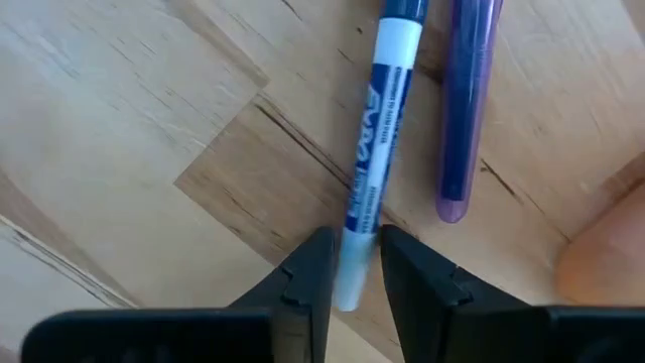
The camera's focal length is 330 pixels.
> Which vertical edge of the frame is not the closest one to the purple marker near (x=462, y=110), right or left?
left
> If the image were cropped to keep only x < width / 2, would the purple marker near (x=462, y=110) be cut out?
yes
